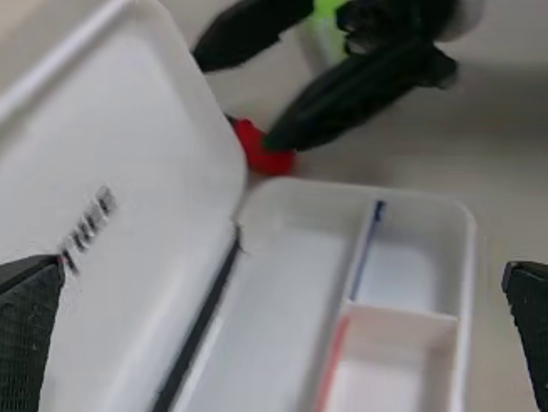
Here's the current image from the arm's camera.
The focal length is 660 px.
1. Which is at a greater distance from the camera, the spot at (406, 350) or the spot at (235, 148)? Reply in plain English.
The spot at (235, 148).
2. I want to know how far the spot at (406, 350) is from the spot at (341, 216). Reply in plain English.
Around 71 millimeters.
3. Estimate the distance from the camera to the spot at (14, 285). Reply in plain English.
Somewhere near 84 millimeters.
